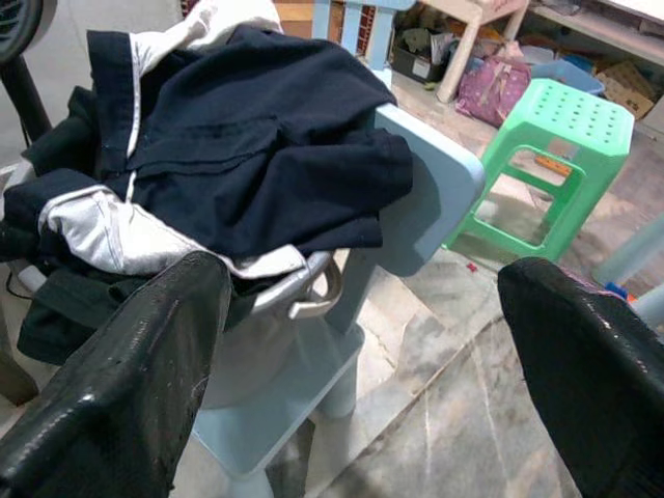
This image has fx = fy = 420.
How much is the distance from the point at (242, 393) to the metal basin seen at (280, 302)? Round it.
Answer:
10in
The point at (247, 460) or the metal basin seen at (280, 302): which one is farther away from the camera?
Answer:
the point at (247, 460)
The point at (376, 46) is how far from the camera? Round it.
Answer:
48in
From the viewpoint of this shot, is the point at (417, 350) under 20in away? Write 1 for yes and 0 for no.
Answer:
0
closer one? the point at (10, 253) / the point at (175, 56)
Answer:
the point at (10, 253)
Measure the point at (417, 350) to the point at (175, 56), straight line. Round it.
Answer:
31in
